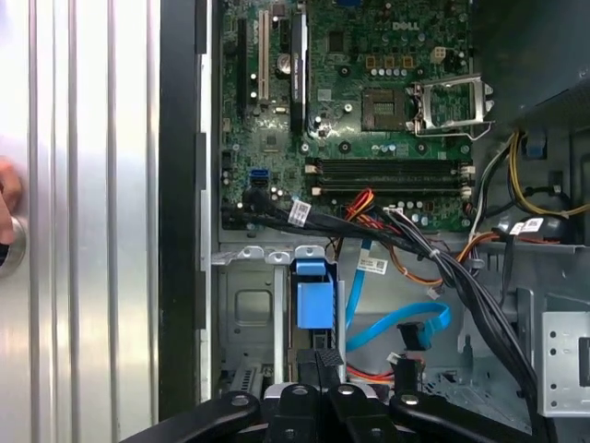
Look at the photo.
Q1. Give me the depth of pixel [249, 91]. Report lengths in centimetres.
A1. Somewhere near 35.1 cm.

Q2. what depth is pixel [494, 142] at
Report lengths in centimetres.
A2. About 36.6 cm from the camera.

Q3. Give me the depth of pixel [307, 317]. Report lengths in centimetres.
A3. The depth is 21.1 cm.

